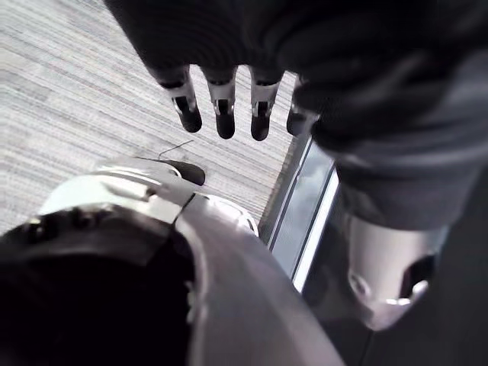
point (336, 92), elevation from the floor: 54cm
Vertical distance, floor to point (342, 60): 54cm
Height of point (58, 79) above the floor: 0cm
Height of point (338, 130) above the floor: 53cm
